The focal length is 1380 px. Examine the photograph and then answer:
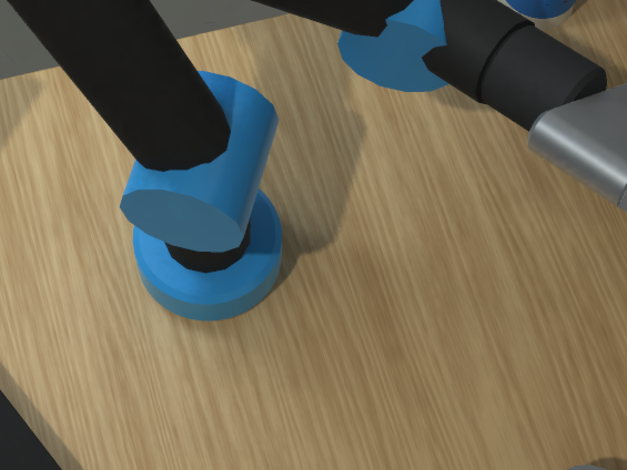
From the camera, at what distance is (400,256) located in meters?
0.902

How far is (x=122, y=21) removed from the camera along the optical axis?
65.4cm

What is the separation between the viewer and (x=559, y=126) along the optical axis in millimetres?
703

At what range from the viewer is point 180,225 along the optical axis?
77.2 centimetres

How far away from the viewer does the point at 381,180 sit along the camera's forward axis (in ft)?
3.038

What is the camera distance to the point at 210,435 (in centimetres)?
84.7
